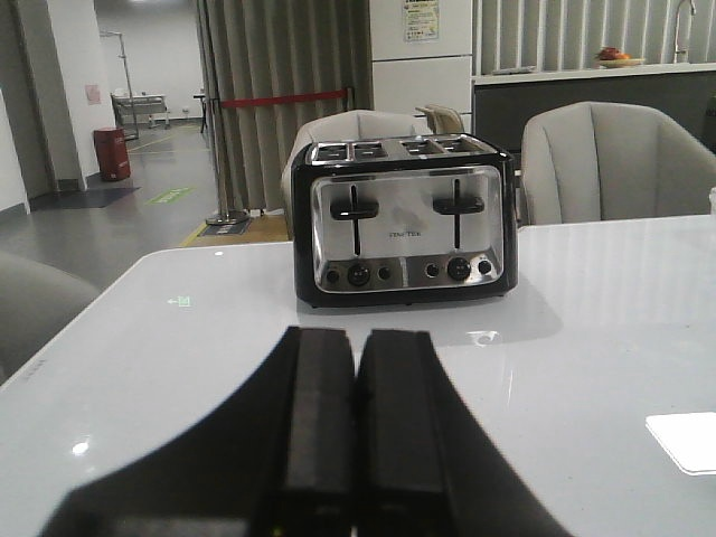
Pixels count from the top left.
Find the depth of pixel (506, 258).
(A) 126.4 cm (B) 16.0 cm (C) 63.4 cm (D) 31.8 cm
(C)
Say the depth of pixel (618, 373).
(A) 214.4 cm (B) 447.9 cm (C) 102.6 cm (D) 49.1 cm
(D)
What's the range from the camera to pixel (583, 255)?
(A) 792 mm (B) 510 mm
(A)
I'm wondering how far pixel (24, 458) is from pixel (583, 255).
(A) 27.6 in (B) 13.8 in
(A)
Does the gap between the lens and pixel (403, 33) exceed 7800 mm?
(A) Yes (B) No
(B)
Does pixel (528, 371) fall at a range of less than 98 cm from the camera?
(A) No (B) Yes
(B)
